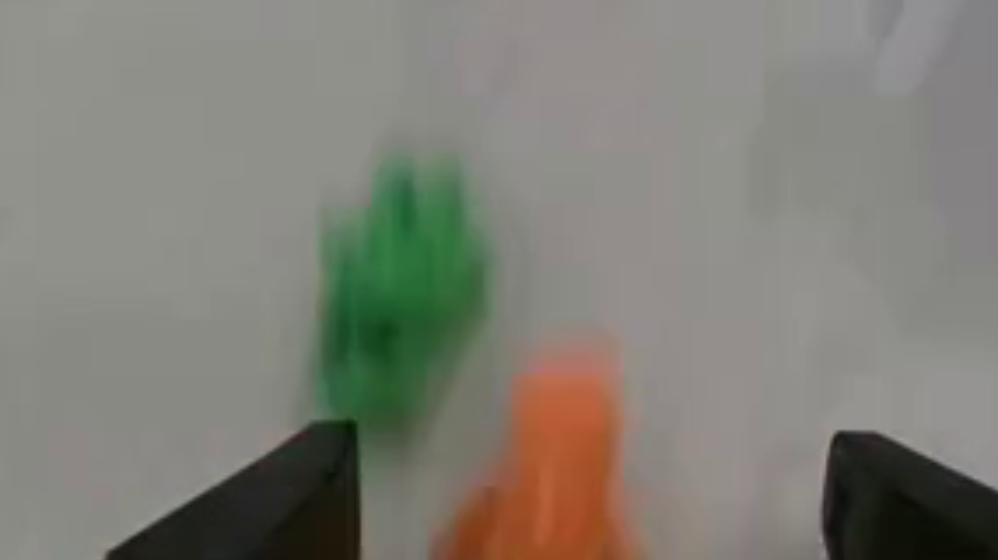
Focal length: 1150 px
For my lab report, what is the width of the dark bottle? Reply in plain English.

I don't see any dark bottle in this image.

Locate the green trinket and estimate the distance from the camera (inches).

[400, 285], 5.5 inches

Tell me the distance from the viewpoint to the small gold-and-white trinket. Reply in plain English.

I don't see any small gold-and-white trinket in this image.

